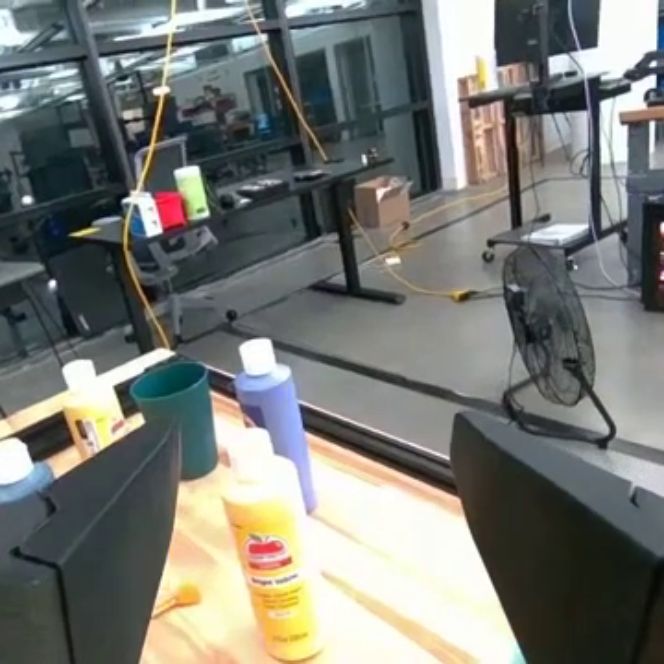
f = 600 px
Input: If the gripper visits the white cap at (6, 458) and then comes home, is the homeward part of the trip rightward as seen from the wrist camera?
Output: yes
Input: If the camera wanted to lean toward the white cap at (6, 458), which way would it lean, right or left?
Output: left
